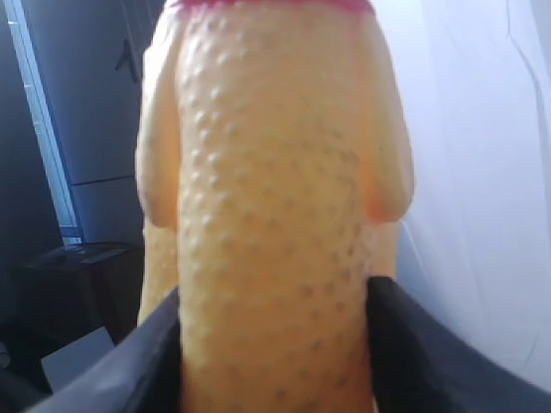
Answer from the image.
Locate a rubber chicken and estimate the distance from the camera (mm).
<275, 146>, 90 mm

what depth is the point at <456, 362> at
80 mm

Less than 4000 mm from the camera: is that where the point at <69, 182> is?
yes

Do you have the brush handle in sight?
no

